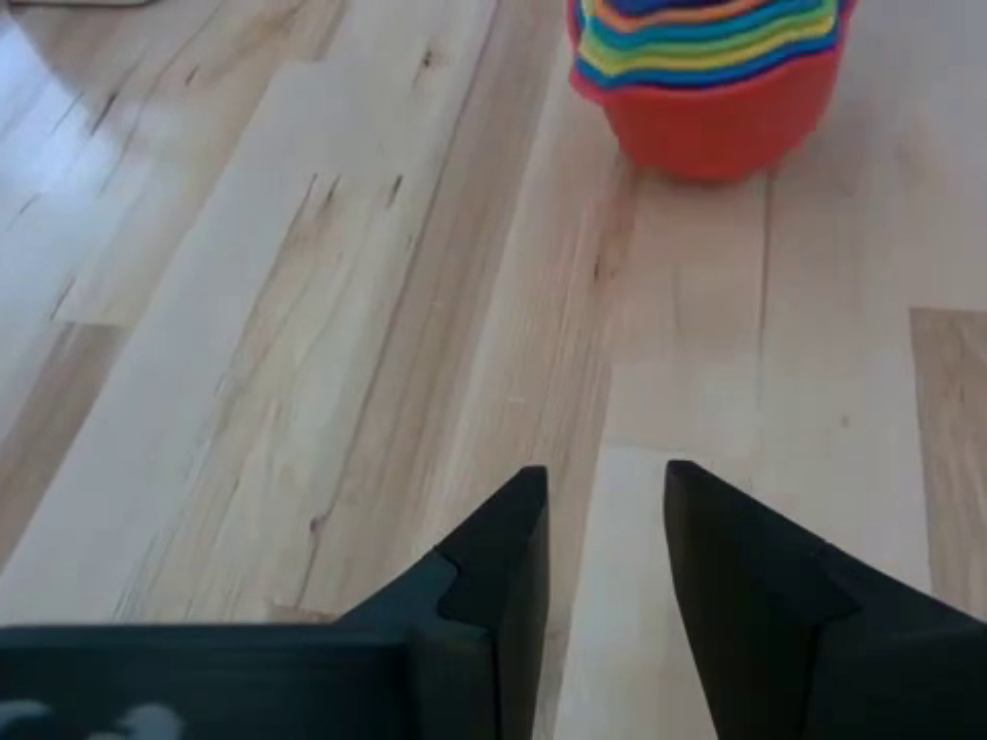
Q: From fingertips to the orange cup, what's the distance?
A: roughly 146 mm
